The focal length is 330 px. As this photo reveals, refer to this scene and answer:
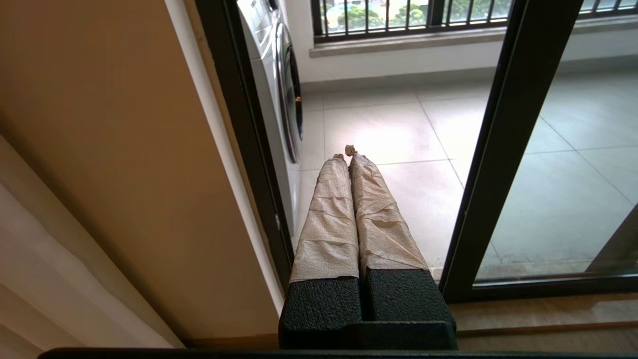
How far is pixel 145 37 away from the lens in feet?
1.337

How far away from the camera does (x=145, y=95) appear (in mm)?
462

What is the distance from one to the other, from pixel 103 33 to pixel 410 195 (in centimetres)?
119.1

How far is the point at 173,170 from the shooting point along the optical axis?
558mm

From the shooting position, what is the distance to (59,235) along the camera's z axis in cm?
55.5

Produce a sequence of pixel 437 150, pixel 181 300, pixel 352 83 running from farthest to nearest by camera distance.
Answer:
pixel 352 83 → pixel 437 150 → pixel 181 300

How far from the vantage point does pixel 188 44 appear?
1.447 feet

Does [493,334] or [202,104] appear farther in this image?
[493,334]

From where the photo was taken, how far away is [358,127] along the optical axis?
1763 millimetres

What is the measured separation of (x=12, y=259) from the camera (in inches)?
19.09

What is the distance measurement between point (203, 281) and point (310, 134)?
3.674 ft

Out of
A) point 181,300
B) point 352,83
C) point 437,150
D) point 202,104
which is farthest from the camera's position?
point 352,83

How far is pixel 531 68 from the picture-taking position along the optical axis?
0.535 m

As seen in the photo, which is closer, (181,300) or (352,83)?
(181,300)

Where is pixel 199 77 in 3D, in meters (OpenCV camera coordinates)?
(-0.179, -0.158, 0.477)

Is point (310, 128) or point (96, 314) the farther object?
point (310, 128)

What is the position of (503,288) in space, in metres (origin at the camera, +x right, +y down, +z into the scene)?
(0.578, 0.331, 1.003)

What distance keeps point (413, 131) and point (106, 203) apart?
1431 millimetres

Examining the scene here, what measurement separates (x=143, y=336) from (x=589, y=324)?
1228 mm

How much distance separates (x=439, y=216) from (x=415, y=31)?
1352 millimetres

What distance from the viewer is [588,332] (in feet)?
3.095

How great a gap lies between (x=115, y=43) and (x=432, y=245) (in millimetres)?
1111

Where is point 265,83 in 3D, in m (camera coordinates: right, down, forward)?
(-0.146, -0.271, 0.869)
